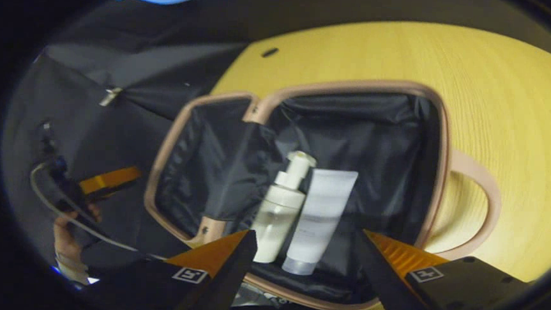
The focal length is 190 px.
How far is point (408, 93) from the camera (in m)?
0.178
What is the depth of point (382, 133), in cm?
22.7
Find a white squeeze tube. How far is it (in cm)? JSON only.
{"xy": [332, 181], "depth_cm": 23.6}
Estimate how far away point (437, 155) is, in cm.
15.6
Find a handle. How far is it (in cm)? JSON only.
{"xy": [462, 169], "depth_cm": 16.6}
